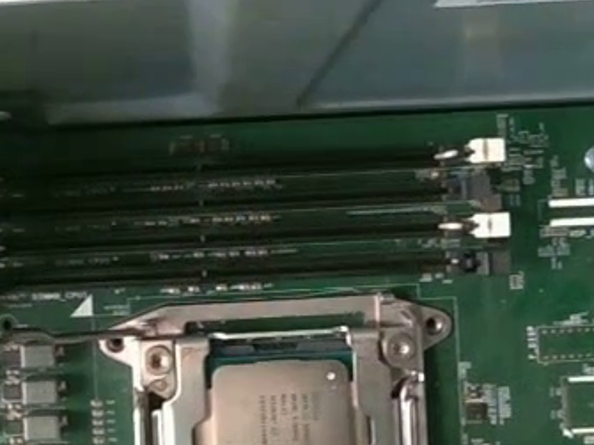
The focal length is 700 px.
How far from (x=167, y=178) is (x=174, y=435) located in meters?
0.074

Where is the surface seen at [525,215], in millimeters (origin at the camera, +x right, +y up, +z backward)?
(67, 2, -218)

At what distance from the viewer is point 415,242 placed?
21.1cm

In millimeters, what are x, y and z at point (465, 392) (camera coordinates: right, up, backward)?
(49, -50, -216)

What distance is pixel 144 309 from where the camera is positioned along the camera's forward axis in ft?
0.665

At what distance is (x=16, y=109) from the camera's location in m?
0.181

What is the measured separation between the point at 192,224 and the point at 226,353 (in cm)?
3.9

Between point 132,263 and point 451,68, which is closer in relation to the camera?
point 451,68

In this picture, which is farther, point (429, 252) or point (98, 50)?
point (429, 252)

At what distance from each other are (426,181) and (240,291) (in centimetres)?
6.3

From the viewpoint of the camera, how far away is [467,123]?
0.706ft

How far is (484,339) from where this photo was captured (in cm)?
21.6

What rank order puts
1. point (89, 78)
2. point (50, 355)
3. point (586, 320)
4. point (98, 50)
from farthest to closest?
point (586, 320)
point (50, 355)
point (89, 78)
point (98, 50)

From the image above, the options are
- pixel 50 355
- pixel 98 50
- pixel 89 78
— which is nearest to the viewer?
pixel 98 50

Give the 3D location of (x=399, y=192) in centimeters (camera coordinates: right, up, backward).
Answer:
(2.9, 0.9, -21.1)

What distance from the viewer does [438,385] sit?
0.704ft

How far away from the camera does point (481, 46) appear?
144 millimetres

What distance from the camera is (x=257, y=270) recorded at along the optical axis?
206 mm

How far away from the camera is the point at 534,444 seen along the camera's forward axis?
0.218 meters

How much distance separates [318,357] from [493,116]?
88 millimetres

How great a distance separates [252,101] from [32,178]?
0.232ft

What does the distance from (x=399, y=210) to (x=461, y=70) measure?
0.183ft

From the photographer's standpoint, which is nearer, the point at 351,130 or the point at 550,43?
the point at 550,43
